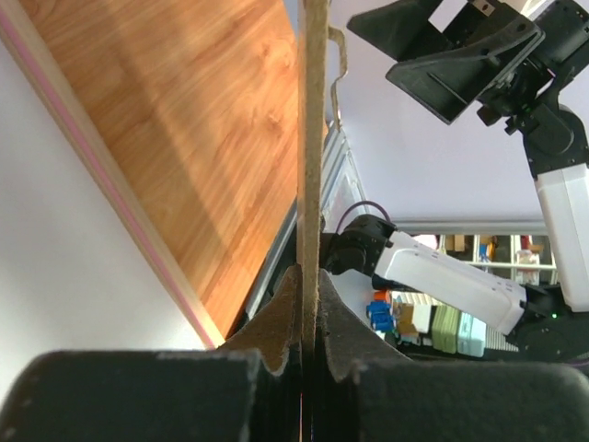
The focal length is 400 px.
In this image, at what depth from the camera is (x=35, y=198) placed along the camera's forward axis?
29.6 cm

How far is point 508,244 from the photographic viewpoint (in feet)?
14.279

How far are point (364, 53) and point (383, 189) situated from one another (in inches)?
12.63

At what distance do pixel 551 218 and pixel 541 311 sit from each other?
121mm

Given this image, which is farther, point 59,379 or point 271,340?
point 271,340

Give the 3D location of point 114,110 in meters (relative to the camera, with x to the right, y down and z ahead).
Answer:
(-0.157, -0.097, 0.355)

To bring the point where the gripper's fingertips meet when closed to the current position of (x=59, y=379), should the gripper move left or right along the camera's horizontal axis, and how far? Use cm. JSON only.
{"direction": "left", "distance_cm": 2.5}

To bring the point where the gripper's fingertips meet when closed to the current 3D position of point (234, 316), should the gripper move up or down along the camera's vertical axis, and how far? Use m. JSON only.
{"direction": "down", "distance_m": 0.100}

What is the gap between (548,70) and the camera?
0.391 m

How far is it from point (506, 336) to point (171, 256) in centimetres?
42.3

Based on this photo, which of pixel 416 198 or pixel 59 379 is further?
pixel 416 198

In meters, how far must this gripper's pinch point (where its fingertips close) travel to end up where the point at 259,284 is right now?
0.411

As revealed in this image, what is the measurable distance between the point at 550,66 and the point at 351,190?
504 mm

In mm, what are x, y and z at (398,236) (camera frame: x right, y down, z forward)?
(151, 22, 574)

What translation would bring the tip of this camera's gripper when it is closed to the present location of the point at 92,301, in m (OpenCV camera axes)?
(-0.172, 0.048, 0.184)

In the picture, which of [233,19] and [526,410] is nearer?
[526,410]

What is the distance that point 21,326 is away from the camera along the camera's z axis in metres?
0.287

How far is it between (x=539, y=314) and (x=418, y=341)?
3.753m

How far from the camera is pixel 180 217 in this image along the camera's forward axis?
0.423 meters

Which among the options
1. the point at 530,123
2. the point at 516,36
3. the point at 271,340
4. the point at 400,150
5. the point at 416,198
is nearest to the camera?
the point at 271,340

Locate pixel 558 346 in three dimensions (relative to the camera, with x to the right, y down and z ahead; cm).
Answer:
(32.0, 15.3, 46.3)

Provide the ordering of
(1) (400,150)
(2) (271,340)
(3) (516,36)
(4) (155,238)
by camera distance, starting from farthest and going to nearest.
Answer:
(1) (400,150) > (4) (155,238) > (3) (516,36) > (2) (271,340)

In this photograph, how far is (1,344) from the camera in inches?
10.83

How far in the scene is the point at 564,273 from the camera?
0.452 m

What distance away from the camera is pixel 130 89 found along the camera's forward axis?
1.212 feet

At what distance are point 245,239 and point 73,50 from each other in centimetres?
28.0

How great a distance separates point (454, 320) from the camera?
152.73 inches
